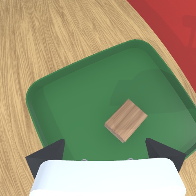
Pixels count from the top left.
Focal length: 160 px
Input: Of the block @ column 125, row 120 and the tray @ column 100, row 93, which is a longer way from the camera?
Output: The tray
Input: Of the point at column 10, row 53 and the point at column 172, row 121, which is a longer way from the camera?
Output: The point at column 10, row 53
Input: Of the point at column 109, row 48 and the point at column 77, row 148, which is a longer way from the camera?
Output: The point at column 109, row 48
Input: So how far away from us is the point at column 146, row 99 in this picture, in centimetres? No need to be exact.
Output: Approximately 26 centimetres
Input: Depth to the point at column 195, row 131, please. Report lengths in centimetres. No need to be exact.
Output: Approximately 24 centimetres
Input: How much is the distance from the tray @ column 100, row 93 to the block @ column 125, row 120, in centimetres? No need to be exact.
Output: Approximately 7 centimetres
